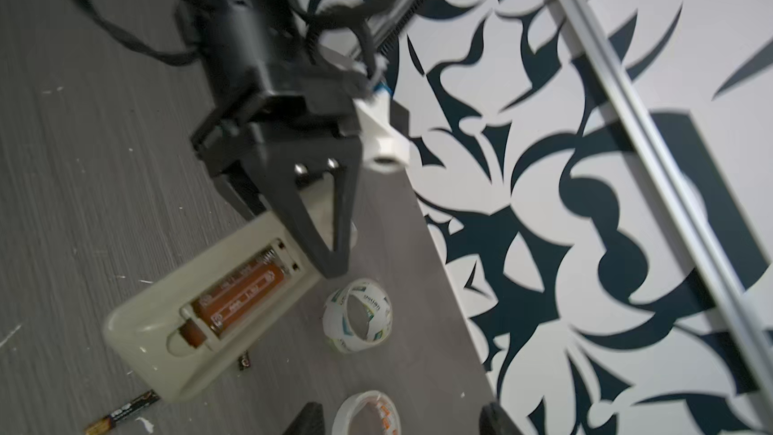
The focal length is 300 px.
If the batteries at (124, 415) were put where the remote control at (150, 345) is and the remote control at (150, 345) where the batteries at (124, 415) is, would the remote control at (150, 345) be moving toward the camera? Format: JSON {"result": "no"}
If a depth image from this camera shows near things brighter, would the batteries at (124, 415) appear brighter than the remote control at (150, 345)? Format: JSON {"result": "no"}
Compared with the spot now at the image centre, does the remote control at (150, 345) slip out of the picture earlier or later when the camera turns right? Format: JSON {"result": "earlier"}
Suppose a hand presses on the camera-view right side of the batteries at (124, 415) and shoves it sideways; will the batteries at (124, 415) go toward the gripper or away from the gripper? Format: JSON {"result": "away from the gripper"}
